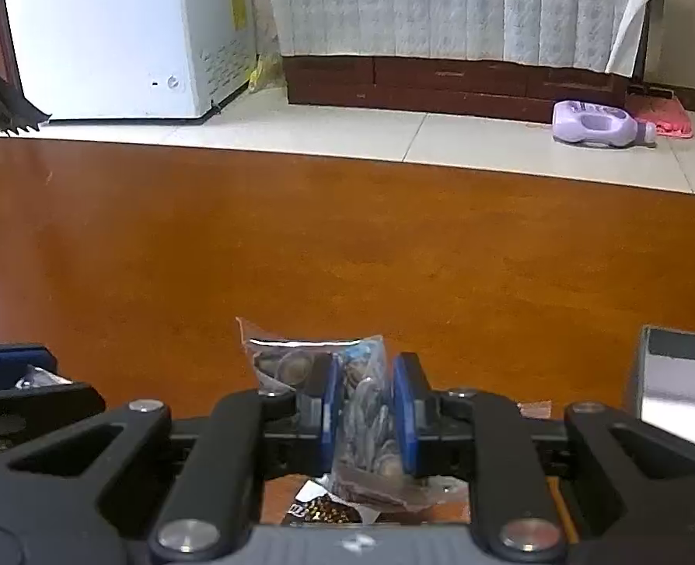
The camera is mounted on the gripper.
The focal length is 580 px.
1. What's the camera depth reading for the spot at pixel (414, 72)?
A. 437 centimetres B. 199 centimetres
B. 199 centimetres
2. What depth does the camera see the spot at pixel (346, 174) at?
A. 55 centimetres B. 31 centimetres
A. 55 centimetres
3. how far away is the spot at pixel (263, 70) from the camera in this shot
A. 131 centimetres B. 243 centimetres C. 448 centimetres
B. 243 centimetres
4. Can you tell how far the spot at pixel (411, 324) is from the camera?
A. 58 centimetres B. 37 centimetres
B. 37 centimetres
5. Tell me the distance between the camera and the spot at pixel (654, 252).
A. 40 centimetres B. 28 centimetres C. 19 centimetres
A. 40 centimetres
6. Less than 400 centimetres between the lens and the spot at pixel (689, 87)?
A. No B. Yes
B. Yes
7. How far is the spot at pixel (528, 135) from me, looking through this camera?
A. 512 centimetres B. 112 centimetres C. 186 centimetres D. 308 centimetres
C. 186 centimetres
